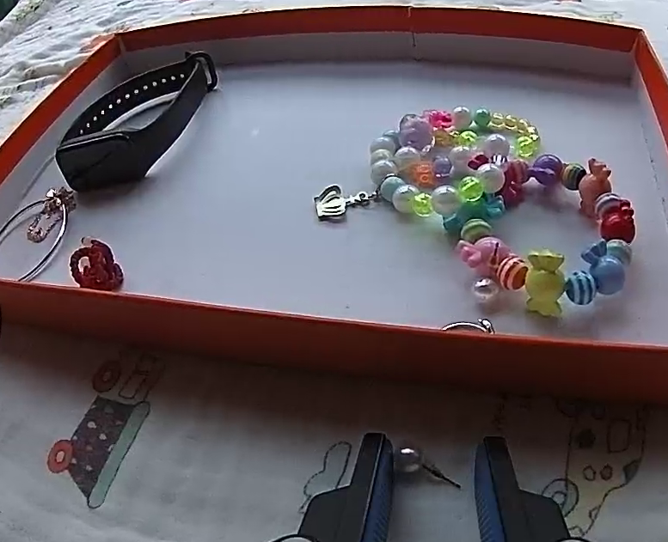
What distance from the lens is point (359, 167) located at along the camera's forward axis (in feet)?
0.666

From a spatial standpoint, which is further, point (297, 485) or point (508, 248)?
point (508, 248)

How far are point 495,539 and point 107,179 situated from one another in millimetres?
211

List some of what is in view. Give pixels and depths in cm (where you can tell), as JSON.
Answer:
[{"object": "pearl stud earring", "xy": [407, 459], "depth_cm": 12.5}, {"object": "orange shallow box", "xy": [343, 346], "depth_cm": 12.9}, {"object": "small ring", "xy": [472, 325]}]

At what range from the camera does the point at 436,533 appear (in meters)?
0.113

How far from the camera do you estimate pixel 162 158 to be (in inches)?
9.15

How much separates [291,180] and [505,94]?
0.107 m

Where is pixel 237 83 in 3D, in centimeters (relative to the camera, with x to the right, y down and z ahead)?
(-5.4, -9.9, 26.7)

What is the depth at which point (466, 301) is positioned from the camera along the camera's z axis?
6.08 inches

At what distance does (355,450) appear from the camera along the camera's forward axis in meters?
0.130

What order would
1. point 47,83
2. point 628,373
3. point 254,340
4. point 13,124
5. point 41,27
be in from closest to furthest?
1. point 628,373
2. point 254,340
3. point 13,124
4. point 47,83
5. point 41,27

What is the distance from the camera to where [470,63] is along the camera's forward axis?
9.76 inches

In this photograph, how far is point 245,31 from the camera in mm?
273

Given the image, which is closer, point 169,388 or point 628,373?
point 628,373

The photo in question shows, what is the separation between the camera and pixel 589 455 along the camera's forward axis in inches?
4.60

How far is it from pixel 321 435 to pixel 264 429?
16mm

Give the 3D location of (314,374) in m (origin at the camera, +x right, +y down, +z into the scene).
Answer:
(-0.006, 0.029, 0.147)

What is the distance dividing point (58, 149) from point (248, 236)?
0.350 feet
